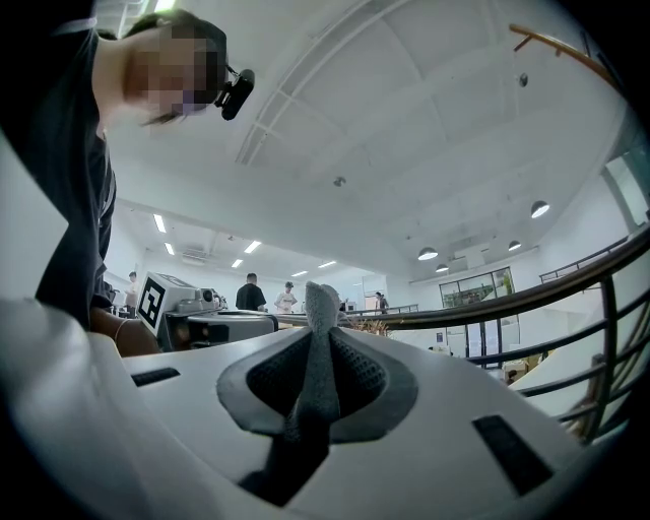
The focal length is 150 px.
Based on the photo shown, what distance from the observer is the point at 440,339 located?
5.299 m

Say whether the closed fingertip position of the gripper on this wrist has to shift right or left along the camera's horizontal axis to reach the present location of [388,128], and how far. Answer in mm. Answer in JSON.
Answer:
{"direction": "right", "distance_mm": 1129}

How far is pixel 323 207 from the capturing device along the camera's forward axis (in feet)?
11.292

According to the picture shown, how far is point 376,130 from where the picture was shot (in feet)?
6.736

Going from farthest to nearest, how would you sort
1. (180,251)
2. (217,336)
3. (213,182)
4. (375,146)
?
(180,251)
(375,146)
(213,182)
(217,336)

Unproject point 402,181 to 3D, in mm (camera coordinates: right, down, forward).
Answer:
(1864, -1650, 3056)

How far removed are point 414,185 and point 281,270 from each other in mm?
5876

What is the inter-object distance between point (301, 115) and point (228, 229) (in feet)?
6.673

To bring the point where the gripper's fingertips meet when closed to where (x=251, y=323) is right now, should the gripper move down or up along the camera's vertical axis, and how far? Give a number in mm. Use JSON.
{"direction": "down", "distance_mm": 29}

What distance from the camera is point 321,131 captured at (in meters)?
2.105

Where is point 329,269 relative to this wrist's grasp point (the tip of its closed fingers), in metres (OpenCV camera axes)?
(0.380, 0.590, 6.164)

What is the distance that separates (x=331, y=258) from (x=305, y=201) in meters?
1.362

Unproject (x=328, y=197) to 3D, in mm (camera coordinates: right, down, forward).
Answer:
(197, -1374, 3607)

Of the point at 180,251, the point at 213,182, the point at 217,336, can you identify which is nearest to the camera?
the point at 217,336

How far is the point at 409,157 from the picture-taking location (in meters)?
2.485

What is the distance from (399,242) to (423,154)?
3.491m

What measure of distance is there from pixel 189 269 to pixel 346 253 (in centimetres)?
632.3

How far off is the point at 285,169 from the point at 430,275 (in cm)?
705.4

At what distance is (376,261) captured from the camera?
14.891 ft

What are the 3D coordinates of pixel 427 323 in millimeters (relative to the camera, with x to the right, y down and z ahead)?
(469, 306, 564)

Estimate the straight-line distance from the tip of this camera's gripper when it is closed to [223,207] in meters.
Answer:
2.536

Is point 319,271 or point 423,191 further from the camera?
point 319,271

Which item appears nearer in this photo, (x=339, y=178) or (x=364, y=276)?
(x=339, y=178)

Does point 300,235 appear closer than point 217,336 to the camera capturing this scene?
No

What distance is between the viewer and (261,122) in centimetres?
166.0

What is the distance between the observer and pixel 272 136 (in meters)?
2.099

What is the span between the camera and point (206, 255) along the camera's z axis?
561.3 cm
